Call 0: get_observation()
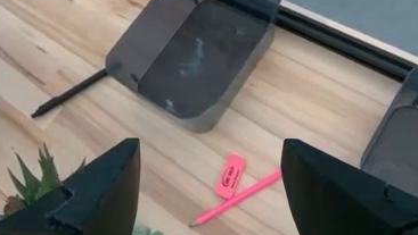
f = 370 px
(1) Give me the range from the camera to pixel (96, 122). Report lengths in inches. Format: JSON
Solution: {"estimate_in": 19.2}
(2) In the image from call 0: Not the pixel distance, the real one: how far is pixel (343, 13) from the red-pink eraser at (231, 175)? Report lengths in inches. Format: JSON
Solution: {"estimate_in": 46.7}
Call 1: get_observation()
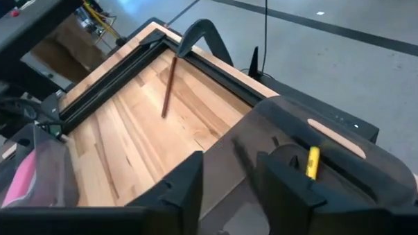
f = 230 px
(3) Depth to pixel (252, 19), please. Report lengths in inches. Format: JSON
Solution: {"estimate_in": 76.6}
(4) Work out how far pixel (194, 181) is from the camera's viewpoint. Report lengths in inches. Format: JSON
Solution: {"estimate_in": 3.0}
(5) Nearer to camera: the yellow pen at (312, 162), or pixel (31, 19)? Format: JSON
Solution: {"estimate": "yellow pen at (312, 162)"}
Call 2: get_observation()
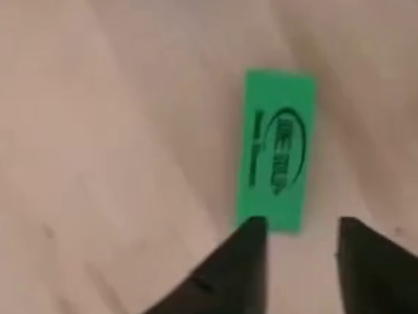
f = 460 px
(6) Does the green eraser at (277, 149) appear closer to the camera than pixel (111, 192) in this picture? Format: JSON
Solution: {"estimate": true}
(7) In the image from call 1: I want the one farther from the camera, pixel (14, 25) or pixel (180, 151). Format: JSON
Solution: {"estimate": "pixel (14, 25)"}
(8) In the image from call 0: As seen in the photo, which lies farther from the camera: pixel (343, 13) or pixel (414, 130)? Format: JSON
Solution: {"estimate": "pixel (343, 13)"}
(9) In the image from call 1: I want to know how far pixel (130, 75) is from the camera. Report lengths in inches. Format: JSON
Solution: {"estimate_in": 21.2}
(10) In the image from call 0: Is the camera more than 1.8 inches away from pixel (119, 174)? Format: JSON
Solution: {"estimate": true}
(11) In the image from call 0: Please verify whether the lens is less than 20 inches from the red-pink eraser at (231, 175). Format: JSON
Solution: {"estimate": true}
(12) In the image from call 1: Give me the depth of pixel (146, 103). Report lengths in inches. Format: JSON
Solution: {"estimate_in": 17.9}
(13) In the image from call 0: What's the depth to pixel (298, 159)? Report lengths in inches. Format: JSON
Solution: {"estimate_in": 3.8}
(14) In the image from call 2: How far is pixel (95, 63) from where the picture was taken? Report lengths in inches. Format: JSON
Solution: {"estimate_in": 5.7}
